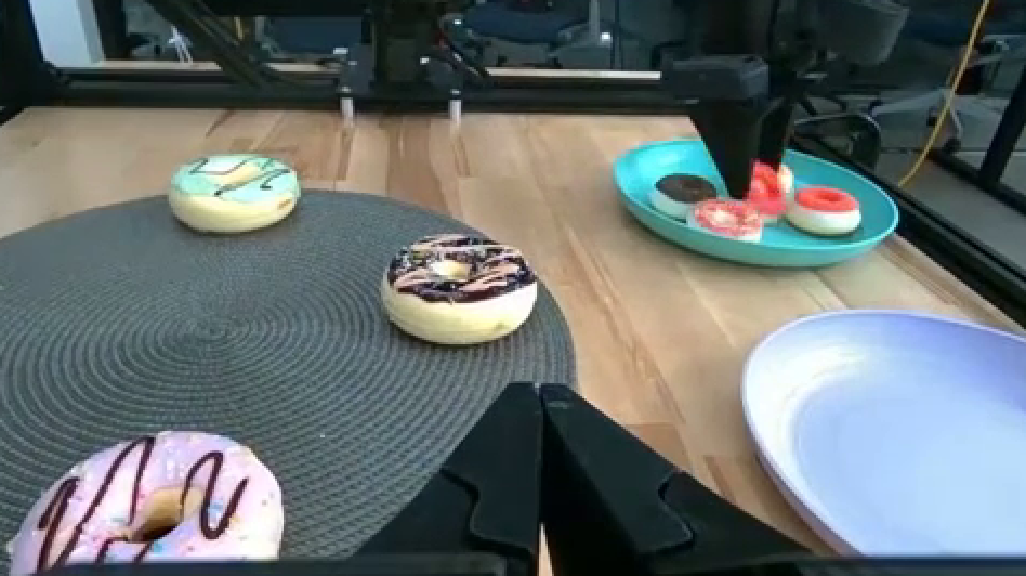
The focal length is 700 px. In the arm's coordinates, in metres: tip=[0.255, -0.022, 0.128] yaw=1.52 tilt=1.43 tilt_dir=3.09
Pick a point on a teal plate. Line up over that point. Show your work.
Teal plate: pixel (791, 247)
Where the gripper would land: below the image
Offset right in the image ≈ 0.190 m
Offset up in the image ≈ 0.318 m
Image right, in the arm's axes = (cos(yaw), sin(yaw)) = (cos(1.52), sin(1.52)) = (0.051, 0.999)
Image up, in the arm's axes = (-sin(yaw), cos(yaw)) = (-0.999, 0.051)
Move = offset right × image right + offset up × image up = 0.190 × (0.051, 0.999) + 0.318 × (-0.999, 0.051) = (-0.308, 0.206) m
Goal = tip + move = (0.255, -0.022) + (-0.308, 0.206) = (-0.053, 0.184) m
Length of the move = √((-0.308)² + 0.206²) = 0.371 m
Already lined up (within 0.02 m)? 0.371 ≥ 0.02, so no
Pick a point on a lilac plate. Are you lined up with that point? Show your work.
Lilac plate: pixel (953, 442)
Where the gripper would land: below the image
Offset right in the image ≈ 0.212 m
Offset up in the image ≈ 0.162 m
Image right, in the arm's axes = (cos(yaw), sin(yaw)) = (cos(1.52), sin(1.52)) = (0.051, 0.999)
Image up, in the arm's axes = (-sin(yaw), cos(yaw)) = (-0.999, 0.051)
Move = offset right × image right + offset up × image up = 0.212 × (0.051, 0.999) + 0.162 × (-0.999, 0.051) = (-0.151, 0.220) m
Goal = tip + move = (0.255, -0.022) + (-0.151, 0.220) = (0.104, 0.198) m
Length of the move = √((-0.151)² + 0.220²) = 0.267 m
Lined up (within 0.02 m)? 0.267 ≥ 0.02, so no
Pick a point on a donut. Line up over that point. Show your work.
Donut: pixel (457, 291)
Where the gripper would land: below the image
Offset right in the image ≈ -0.019 m
Offset up in the image ≈ 0.234 m
Image right, in the arm's axes = (cos(yaw), sin(yaw)) = (cos(1.52), sin(1.52)) = (0.051, 0.999)
Image up, in the arm's axes = (-sin(yaw), cos(yaw)) = (-0.999, 0.051)
Move = offset right × image right + offset up × image up = -0.019 × (0.051, 0.999) + 0.234 × (-0.999, 0.051) = (-0.235, -0.007) m
Goal = tip + move = (0.255, -0.022) + (-0.235, -0.007) = (0.020, -0.029) m
Length of the move = √((-0.235)² + (-0.007)²) = 0.235 m
Already lined up (within 0.02 m)? 0.235 ≥ 0.02, so no
